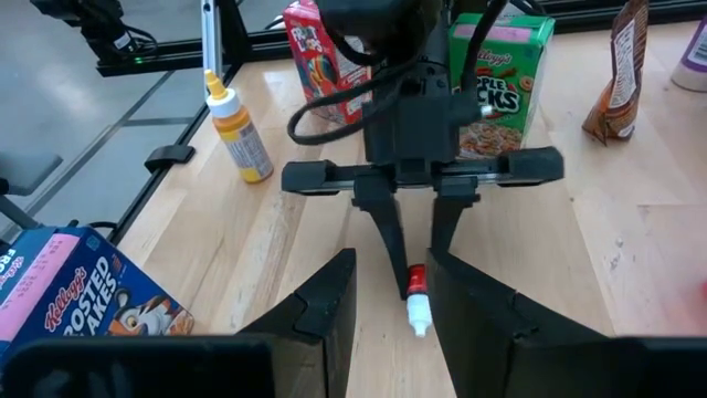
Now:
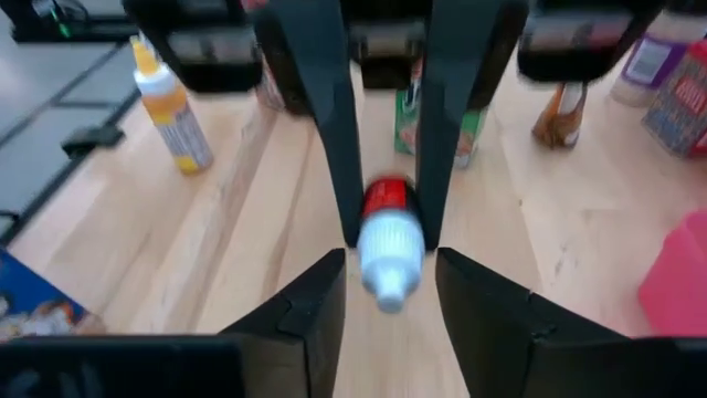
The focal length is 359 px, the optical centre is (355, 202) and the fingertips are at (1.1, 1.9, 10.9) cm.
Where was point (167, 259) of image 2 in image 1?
[240, 261]
